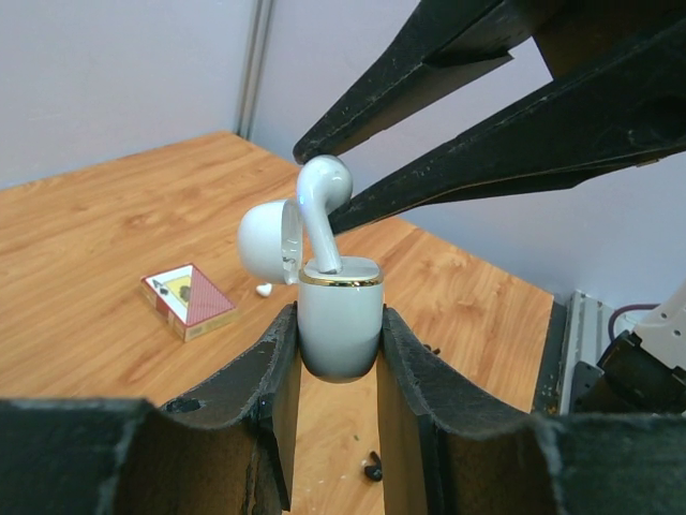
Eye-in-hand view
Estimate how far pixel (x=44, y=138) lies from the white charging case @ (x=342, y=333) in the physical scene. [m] about 0.675 m
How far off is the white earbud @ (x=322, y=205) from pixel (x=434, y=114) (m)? about 0.741 m
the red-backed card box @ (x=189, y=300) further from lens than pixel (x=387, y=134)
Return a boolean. false
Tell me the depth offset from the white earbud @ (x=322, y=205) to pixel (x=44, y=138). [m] about 0.507 m
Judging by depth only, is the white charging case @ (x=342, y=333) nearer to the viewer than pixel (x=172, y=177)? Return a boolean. true
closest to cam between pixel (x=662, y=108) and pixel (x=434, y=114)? pixel (x=662, y=108)
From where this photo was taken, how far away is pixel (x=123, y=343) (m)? about 0.460 m
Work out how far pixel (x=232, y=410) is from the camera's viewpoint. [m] about 0.072 m
